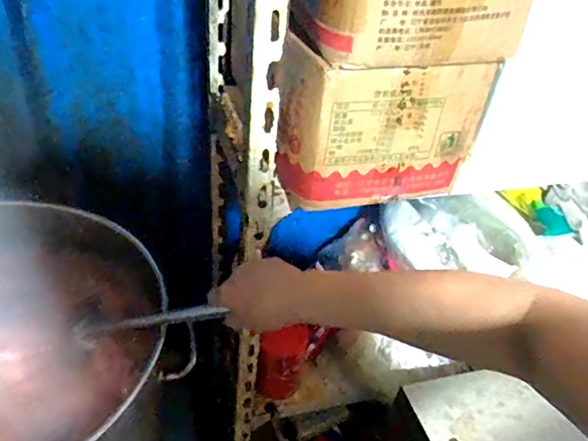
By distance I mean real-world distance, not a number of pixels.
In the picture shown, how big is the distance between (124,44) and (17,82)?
185 mm

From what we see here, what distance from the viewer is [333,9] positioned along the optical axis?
1.523ft

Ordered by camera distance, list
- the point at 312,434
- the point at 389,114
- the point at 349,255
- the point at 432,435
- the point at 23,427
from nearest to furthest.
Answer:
the point at 389,114, the point at 23,427, the point at 432,435, the point at 349,255, the point at 312,434

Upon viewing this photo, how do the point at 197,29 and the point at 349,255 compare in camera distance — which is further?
the point at 349,255

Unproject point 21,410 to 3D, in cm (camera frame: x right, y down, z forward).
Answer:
(-35.0, 24.5, 61.5)

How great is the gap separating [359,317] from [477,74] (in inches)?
11.43

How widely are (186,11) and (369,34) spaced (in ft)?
1.422

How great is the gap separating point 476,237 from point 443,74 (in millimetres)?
520

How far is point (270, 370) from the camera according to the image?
36.77 inches

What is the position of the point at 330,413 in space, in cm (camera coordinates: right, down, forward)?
(8.6, 46.0, 116.8)

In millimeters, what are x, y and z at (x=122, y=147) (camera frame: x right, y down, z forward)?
(-315, -135, 886)

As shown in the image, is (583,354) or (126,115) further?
(126,115)

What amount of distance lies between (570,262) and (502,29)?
0.675 metres

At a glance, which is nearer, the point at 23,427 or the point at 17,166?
the point at 23,427

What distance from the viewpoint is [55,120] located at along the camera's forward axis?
0.828 meters

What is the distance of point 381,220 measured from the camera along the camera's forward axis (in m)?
1.032

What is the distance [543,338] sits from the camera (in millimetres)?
376

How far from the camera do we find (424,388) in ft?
2.656

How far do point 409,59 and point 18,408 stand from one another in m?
0.630

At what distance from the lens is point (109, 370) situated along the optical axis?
0.664m

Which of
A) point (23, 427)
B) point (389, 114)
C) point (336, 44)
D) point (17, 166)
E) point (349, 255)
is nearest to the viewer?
point (336, 44)

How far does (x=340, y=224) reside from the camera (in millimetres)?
1123

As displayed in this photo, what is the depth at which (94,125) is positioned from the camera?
85.7cm
